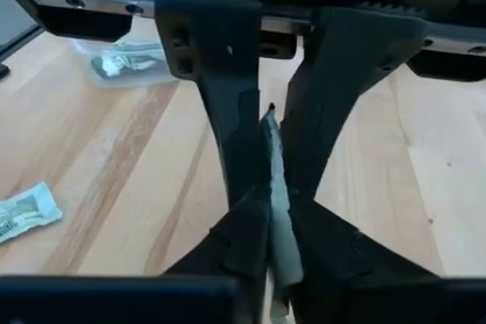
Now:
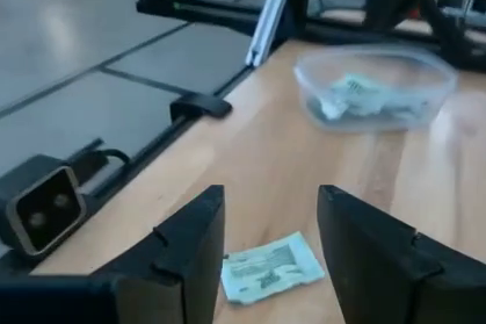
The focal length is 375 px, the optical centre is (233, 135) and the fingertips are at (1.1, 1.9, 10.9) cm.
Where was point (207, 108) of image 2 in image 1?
out of view
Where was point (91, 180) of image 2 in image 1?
out of view
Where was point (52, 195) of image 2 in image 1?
out of view
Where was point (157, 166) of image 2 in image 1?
out of view
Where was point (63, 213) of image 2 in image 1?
out of view
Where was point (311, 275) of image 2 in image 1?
[49, 217]
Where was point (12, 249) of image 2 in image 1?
out of view
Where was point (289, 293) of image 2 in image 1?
[25, 236]
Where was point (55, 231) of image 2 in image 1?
out of view
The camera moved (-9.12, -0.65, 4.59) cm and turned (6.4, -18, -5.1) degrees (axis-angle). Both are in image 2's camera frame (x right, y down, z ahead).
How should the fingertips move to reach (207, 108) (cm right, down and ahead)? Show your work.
Same point in image 1: out of view, so can't triangulate
Depth by eye ≈ 36.7 cm
Right of the camera = (x - centre x) * depth / focal length = (207 - 233) * 36.7 / 375 = -2.5 cm
Down from the camera = (y - centre y) * depth / focal length = (108 - 135) * 36.7 / 375 = -2.6 cm
From the fingertips = (right, down, depth) - fingertips = (-2.5, -2.6, 36.7) - (1.1, 1.9, 10.9) = (-3.6, -4.5, 25.8) cm
If I closed now, would that point be between the fingertips? no
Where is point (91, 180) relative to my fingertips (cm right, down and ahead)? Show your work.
Same point in image 1: out of view, so can't triangulate
Depth by eye ≈ 25.4 cm
Right of the camera = (x - centre x) * depth / focal length = (91 - 233) * 25.4 / 375 = -9.6 cm
Down from the camera = (y - centre y) * depth / focal length = (180 - 135) * 25.4 / 375 = 3.0 cm
From the fingertips = (right, down, depth) - fingertips = (-9.6, 3.0, 25.4) - (1.1, 1.9, 10.9) = (-10.7, 1.1, 14.5) cm
If I closed now, would that point be between the fingertips? no
